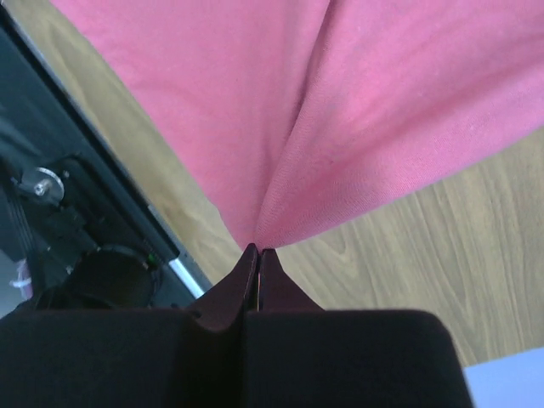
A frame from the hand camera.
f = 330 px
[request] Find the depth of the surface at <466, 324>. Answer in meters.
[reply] 0.316 meters from the camera.
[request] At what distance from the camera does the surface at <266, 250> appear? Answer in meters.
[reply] Around 0.136 meters.
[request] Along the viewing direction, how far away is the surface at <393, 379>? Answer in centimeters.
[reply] It's roughly 3.0 centimeters from the lens.
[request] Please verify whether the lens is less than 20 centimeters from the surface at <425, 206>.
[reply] No
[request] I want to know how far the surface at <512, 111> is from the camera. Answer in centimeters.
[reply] Roughly 20.9 centimeters from the viewpoint.
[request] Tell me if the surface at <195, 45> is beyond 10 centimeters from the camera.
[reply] Yes
